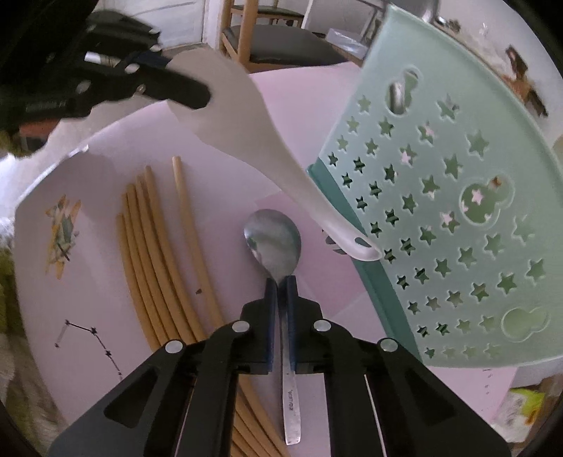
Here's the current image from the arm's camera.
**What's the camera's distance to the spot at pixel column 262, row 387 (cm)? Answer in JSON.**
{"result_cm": 11.4}

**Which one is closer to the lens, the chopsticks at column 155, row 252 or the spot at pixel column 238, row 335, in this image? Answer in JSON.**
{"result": "spot at pixel column 238, row 335"}

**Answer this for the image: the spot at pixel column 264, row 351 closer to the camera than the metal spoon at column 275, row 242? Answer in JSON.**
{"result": true}

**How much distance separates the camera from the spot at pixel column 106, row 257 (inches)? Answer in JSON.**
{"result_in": 4.8}

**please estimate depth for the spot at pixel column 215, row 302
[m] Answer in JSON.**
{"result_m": 0.127}

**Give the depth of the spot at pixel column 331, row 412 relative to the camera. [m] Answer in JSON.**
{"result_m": 0.042}

